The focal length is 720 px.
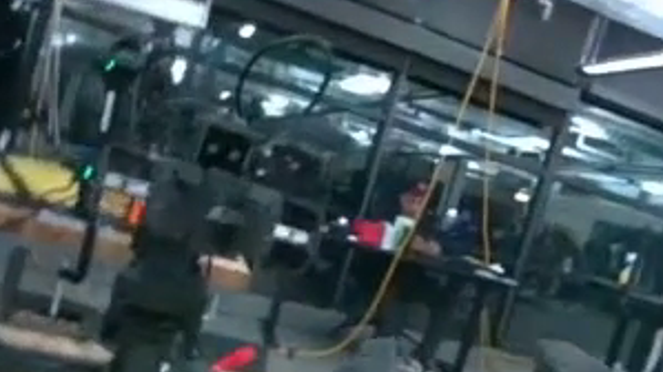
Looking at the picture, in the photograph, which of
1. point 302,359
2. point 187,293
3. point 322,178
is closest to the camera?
point 187,293

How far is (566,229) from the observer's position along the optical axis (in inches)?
205.24

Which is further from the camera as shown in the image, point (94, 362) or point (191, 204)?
point (94, 362)

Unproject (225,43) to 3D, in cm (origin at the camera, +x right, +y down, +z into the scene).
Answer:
(-71.8, -98.0, 524.9)

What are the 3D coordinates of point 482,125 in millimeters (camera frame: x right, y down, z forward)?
(1117, -439, 5269)

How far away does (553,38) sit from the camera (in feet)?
17.382

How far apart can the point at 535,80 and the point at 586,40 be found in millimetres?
496

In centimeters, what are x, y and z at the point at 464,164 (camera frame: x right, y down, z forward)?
(98.3, -14.7, 523.9)

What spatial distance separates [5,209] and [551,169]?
13.932ft

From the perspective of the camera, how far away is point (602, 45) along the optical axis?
529.0cm

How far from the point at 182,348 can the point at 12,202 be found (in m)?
1.175

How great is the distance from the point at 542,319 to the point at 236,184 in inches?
194.17

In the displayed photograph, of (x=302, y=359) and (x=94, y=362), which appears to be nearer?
(x=94, y=362)

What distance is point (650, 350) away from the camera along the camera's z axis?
414.3 centimetres

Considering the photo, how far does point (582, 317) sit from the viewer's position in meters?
5.137

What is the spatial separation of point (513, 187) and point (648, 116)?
1.155 meters

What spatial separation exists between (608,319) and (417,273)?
148.0cm

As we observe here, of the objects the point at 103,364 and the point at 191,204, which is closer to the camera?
the point at 191,204

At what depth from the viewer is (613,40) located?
528.8cm

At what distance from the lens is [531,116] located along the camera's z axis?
5.275 metres

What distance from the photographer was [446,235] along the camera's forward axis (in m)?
5.194

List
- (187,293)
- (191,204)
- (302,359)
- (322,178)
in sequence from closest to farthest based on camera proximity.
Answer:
(191,204) < (187,293) < (302,359) < (322,178)

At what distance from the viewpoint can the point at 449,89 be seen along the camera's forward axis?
5294 mm
